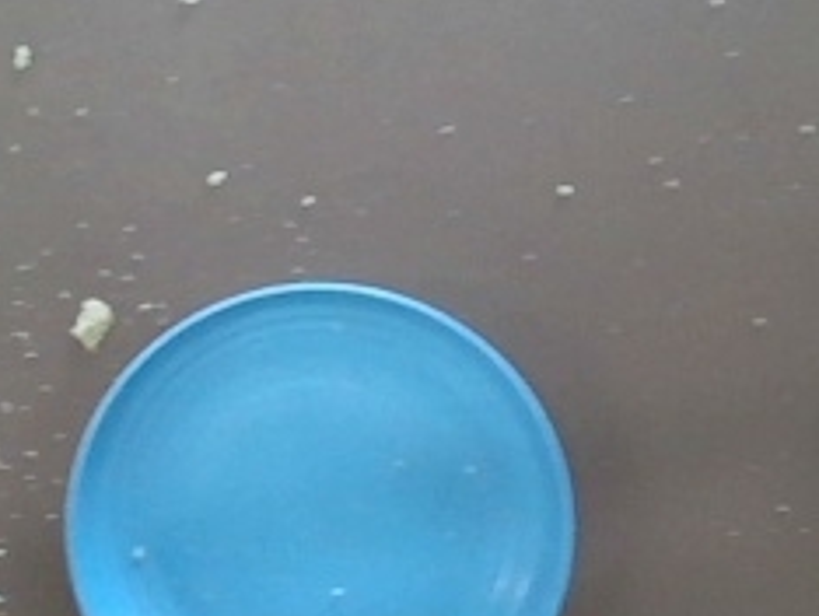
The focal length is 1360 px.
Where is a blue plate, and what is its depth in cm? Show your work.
Position in the image: (320, 523)
Endpoints: (64, 530), (575, 530)
Size in the image = 575 - 64 = 511 px
Actual size ≈ 20.1 cm
Distance = focal length · actual size / size in the image = 1360 · 20.1 / 511 = 53.5 cm
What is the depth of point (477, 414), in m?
0.536
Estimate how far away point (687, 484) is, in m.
0.554
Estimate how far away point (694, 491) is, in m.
0.555
